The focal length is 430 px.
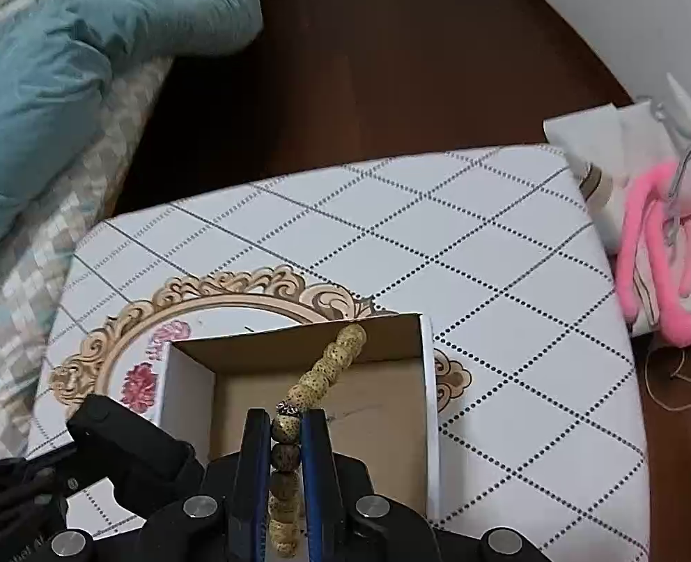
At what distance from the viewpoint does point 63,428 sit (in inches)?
13.55

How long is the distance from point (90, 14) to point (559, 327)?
795mm

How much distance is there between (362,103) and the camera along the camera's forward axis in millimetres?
1132

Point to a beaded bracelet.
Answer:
[323, 368]

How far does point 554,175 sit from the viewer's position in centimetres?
36.0

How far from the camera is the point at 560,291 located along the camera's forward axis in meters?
0.309

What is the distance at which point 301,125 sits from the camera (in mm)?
1140

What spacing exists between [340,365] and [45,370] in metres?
0.418

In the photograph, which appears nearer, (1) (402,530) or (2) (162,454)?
(1) (402,530)

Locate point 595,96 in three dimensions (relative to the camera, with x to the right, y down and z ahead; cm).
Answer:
(71.7, -52.0, 98.1)

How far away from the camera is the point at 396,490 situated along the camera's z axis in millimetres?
263

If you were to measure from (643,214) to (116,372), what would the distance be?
75.5 centimetres

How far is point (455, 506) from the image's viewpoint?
0.253 meters

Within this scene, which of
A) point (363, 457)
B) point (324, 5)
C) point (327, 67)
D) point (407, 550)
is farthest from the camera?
point (324, 5)

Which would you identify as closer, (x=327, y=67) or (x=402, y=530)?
(x=402, y=530)

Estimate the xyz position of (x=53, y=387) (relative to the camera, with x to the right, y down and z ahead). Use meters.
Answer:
(-0.308, 0.110, 0.371)

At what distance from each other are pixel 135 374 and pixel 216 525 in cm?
33.7

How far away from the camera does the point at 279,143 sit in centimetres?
112.4
